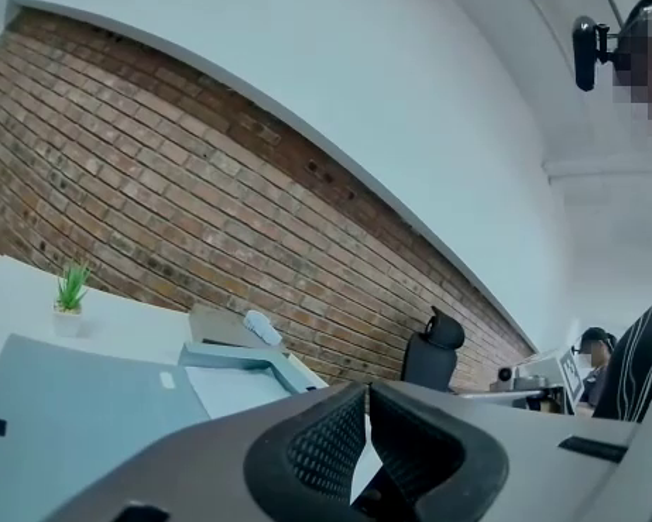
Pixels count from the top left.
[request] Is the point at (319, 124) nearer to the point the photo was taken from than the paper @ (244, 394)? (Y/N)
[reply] N
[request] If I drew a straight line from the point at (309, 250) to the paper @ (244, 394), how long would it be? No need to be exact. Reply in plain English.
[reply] ~55 cm
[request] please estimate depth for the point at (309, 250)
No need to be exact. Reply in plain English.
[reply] Its depth is about 81 cm.
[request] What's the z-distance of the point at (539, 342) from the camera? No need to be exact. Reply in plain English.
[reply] Maybe 156 cm.
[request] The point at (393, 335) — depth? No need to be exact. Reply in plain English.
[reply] Roughly 98 cm from the viewpoint.
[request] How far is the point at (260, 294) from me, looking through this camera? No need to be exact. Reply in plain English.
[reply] That's 77 cm.
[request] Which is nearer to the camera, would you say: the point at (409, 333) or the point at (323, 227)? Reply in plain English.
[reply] The point at (323, 227), by the look of it.
